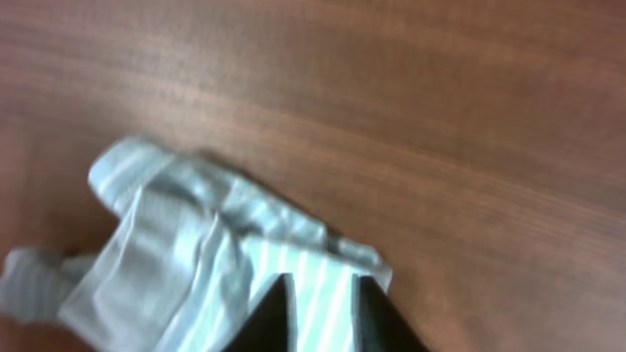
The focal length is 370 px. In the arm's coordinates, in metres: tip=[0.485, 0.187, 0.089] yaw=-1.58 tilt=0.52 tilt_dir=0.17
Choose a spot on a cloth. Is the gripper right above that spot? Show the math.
Cloth: at (158, 298)
Spot straight below the gripper: (351, 238)
Offset right in the image ≈ -0.077 m
Offset up in the image ≈ -0.020 m
Image right, in the arm's axes = (cos(yaw), sin(yaw)) = (cos(-1.58), sin(-1.58)) = (-0.009, -1.000)
Image up, in the arm's axes = (-sin(yaw), cos(yaw)) = (1.000, -0.009)
Move = offset right × image right + offset up × image up = -0.077 × (-0.009, -1.000) + (-0.020) × (1.000, -0.009) = (-0.019, 0.077) m
Target = tip + move = (0.485, 0.187) + (-0.019, 0.077) = (0.466, 0.264) m
Length of the move = √((-0.019)² + 0.077²) = 0.079 m
Lined up (within 0.02 m)? 0.079 ≥ 0.02, so no
